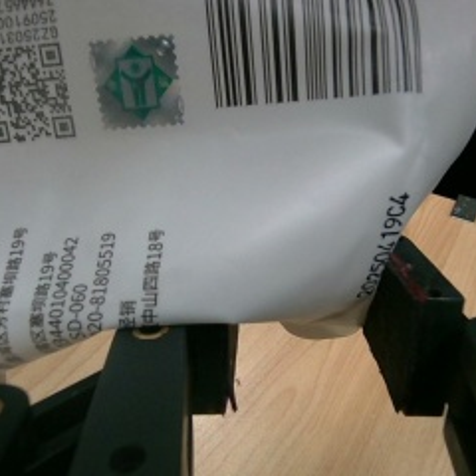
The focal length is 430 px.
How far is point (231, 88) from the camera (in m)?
0.064
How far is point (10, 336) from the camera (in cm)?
6.4
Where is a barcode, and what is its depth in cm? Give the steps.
Location: (300, 50)
Endpoints: (211, 53), (419, 53)
Size in pixels = 419 - 211 = 208 px
True size ≈ 3.0 cm
Distance from the camera = focal length * true size / size in pixels = 430 * 3.0 / 208 = 6.2 cm
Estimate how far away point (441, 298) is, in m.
0.069
